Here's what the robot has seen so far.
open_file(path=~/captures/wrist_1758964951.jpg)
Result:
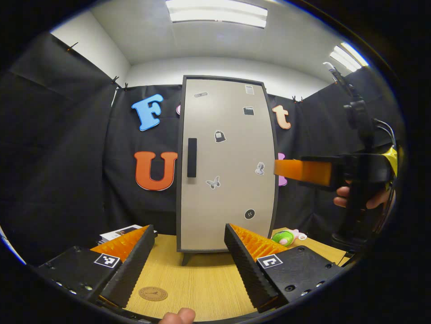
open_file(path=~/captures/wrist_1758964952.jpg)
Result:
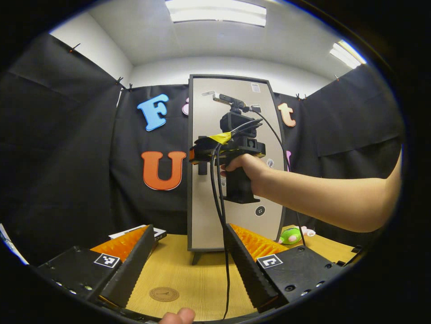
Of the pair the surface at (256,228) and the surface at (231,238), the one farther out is the surface at (256,228).
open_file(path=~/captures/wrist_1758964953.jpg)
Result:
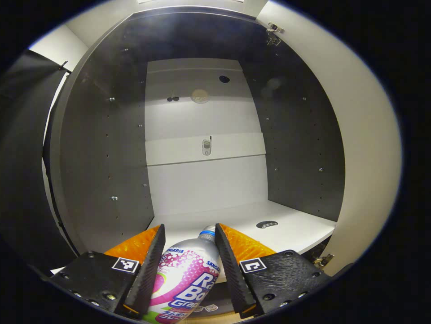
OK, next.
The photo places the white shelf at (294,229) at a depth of 20.5 cm.
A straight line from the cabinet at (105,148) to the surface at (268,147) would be 39.8 cm long.
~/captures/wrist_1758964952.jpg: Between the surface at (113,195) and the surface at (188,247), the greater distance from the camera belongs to the surface at (113,195).
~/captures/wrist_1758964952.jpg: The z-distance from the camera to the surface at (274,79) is 143.4 cm.
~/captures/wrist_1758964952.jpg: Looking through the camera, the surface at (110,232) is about 69.9 cm away.
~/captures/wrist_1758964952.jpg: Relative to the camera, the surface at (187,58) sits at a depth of 144.7 cm.
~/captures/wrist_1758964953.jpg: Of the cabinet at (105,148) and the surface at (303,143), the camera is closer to the cabinet at (105,148).
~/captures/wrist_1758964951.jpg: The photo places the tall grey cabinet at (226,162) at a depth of 51.0 cm.
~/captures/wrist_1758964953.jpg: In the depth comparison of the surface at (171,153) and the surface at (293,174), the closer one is the surface at (293,174).
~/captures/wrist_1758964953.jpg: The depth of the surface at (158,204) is 37.4 cm.
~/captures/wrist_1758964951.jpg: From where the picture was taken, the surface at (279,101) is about 119.8 cm away.
